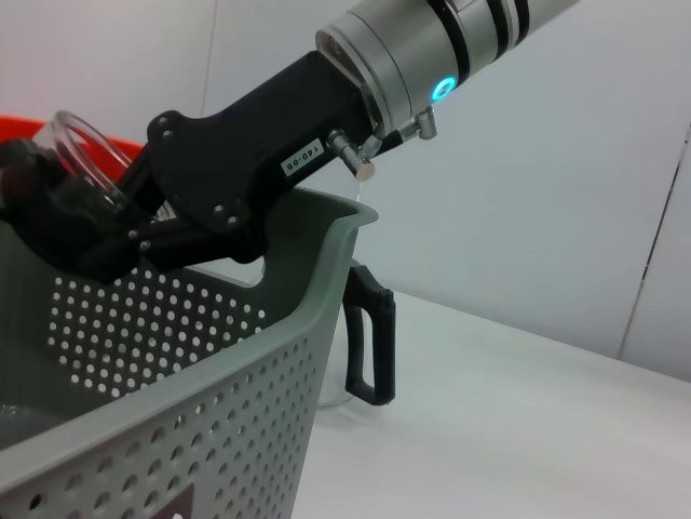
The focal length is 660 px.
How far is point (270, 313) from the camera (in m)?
0.368
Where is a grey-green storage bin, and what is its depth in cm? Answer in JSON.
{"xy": [205, 442], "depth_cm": 21.2}
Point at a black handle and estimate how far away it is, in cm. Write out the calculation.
Location: (365, 294)
Edges: (369, 271), (369, 403)
Size in the image = 403 - 271 = 132 px
Physical size: about 10.6 cm
Depth = focal length * physical size / size in the image = 660 * 10.6 / 132 = 53.0 cm
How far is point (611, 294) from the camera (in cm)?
84.1
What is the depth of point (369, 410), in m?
0.551
